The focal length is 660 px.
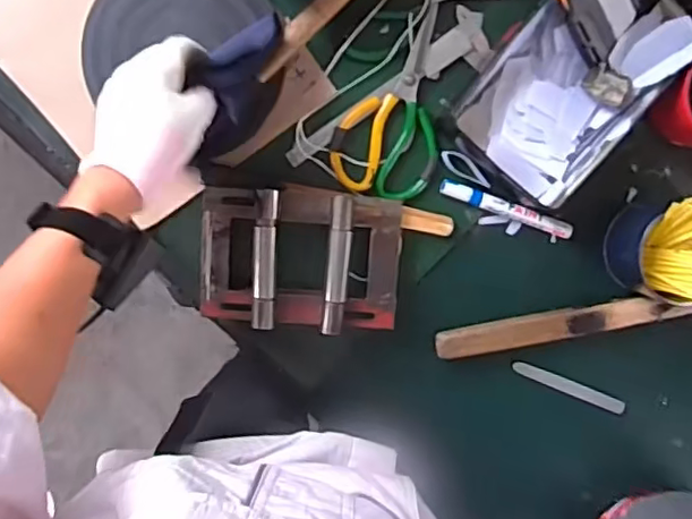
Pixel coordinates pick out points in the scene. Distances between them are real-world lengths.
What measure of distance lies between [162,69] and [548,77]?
36.2 cm

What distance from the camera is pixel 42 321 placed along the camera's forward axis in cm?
43.2

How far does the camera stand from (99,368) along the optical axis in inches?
55.90

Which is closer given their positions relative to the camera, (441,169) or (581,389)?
(441,169)

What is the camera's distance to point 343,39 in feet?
2.151

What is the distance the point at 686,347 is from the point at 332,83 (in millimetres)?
477

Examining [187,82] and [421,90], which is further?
[421,90]

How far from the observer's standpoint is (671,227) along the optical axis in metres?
0.646

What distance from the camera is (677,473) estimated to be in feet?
2.541

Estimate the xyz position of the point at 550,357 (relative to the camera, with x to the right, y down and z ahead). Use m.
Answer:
(0.233, 0.112, 0.770)

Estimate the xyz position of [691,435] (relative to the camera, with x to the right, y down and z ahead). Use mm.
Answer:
(386, 198, 768)

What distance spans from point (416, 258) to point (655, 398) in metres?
0.322

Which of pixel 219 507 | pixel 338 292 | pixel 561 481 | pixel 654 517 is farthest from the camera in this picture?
pixel 561 481

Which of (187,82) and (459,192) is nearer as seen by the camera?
(187,82)

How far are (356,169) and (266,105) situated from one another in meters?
0.111

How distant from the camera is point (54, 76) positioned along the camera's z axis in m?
0.649

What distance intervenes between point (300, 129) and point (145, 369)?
0.911 metres

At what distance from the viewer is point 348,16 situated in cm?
64.7

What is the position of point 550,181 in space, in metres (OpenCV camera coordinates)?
(0.197, -0.075, 0.652)

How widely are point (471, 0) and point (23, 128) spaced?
1.533 feet

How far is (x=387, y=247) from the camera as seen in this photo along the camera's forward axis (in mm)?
670

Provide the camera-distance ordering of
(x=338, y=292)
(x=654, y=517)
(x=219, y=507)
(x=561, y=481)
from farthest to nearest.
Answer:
1. (x=561, y=481)
2. (x=654, y=517)
3. (x=338, y=292)
4. (x=219, y=507)

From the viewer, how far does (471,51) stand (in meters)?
0.670
